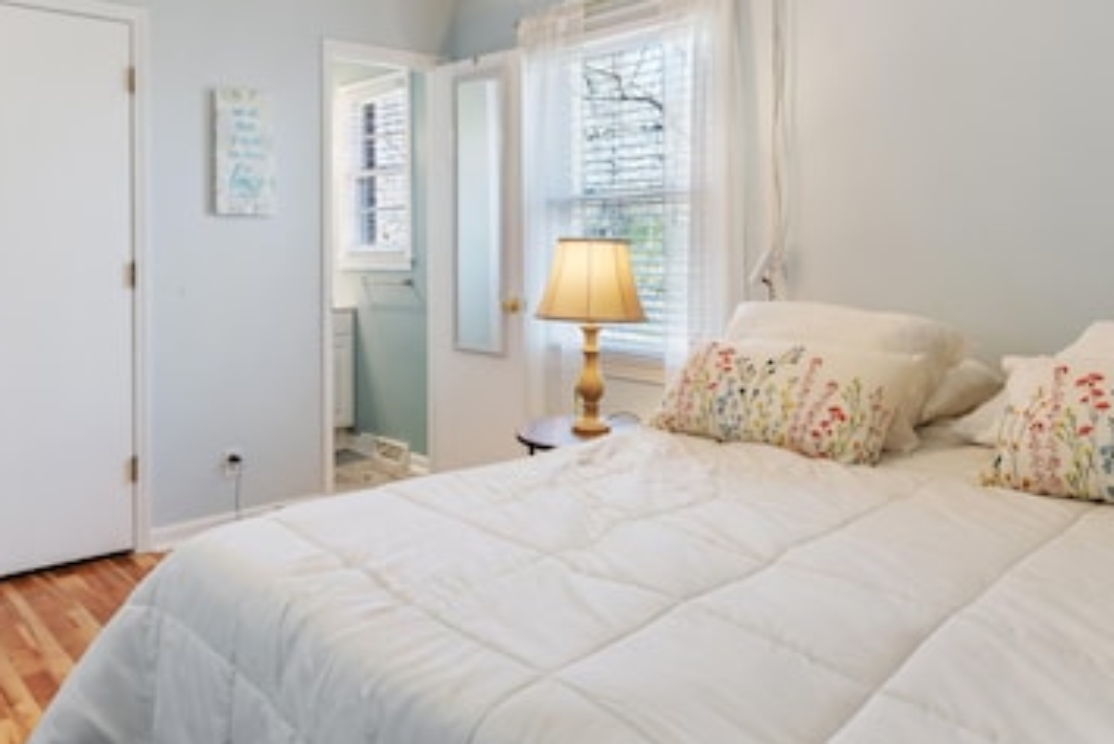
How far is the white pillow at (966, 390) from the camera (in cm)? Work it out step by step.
Opposite edges: (919, 421), (1001, 369)
True size ≈ 24.8 cm
Size in the image = √((1001 − 919)² + (421 − 369)²) = 97 px
Focal length ≈ 890 px
Depth = focal length × true size / size in the image = 890 × 24.8 / 97 = 227.5 cm
